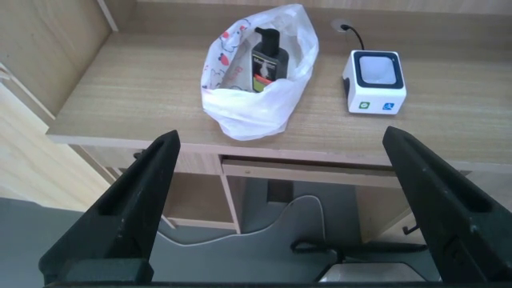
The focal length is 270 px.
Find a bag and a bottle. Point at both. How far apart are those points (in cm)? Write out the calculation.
Bag: pixel (251, 114), depth ≈ 43.4 cm
Bottle: pixel (269, 56), depth ≈ 45.8 cm
Difference in the image plane ≈ 10.9 cm
Depth difference = 45.8 − 43.4 = 2.4 cm
Distance = √(difference in the image plane² + depth difference²) = √(10.9² + 2.4²) = 11.2 cm
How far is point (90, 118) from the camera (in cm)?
50.9
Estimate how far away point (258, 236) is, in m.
1.079
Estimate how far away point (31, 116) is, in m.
0.518
